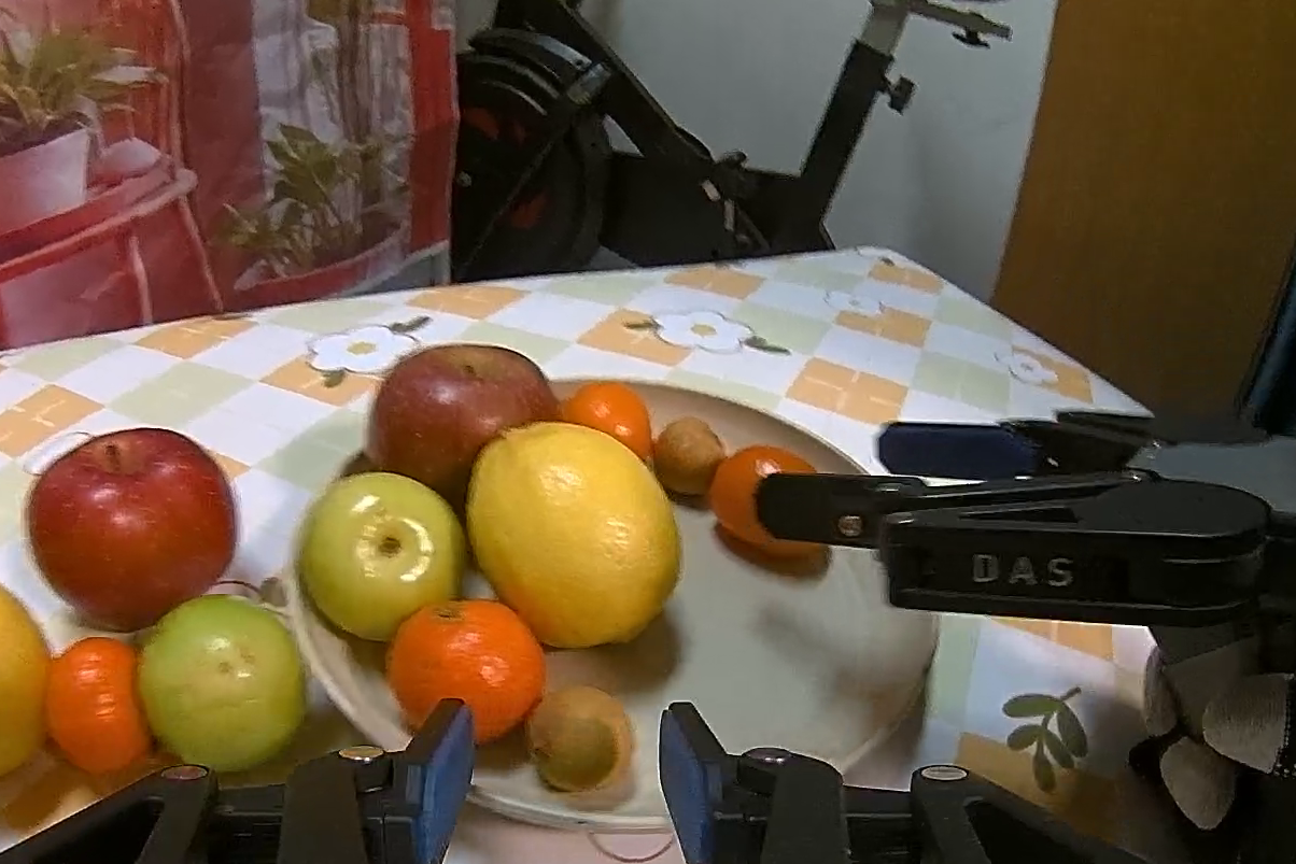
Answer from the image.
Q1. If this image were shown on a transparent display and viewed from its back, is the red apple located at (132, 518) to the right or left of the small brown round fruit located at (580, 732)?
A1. right

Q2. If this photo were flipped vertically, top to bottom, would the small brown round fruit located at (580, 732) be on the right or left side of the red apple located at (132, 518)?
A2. right

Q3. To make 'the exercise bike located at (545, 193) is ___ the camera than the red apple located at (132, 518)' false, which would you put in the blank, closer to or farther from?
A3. closer to

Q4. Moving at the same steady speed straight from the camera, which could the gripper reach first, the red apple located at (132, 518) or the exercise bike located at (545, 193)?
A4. the red apple

